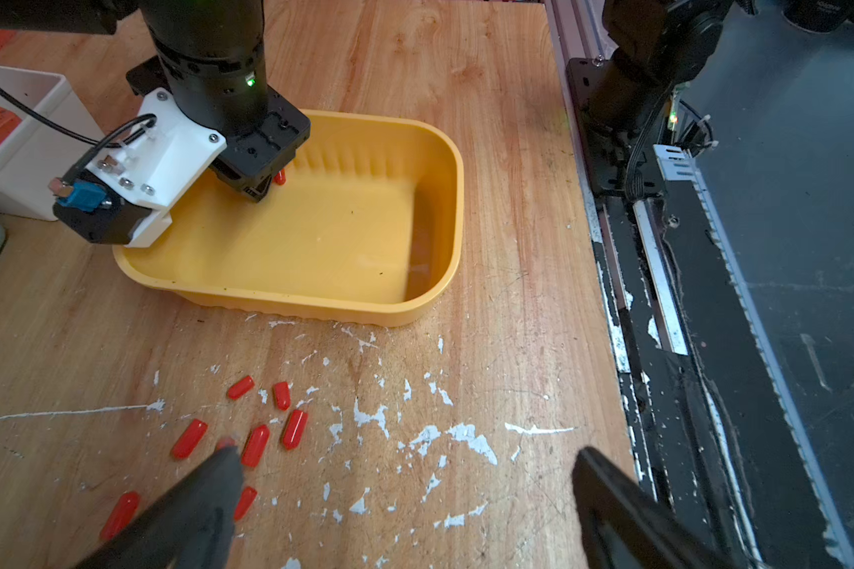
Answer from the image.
How far does the TCP still need to travel forward to reach the level of the small white bin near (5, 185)? Measure in cm. Leave out the unit.

20.3

The small white bin sits on which side of the fingers, left or right?

left

in my own camera frame should I move up or down so I'm pointing straight at the small white bin

up

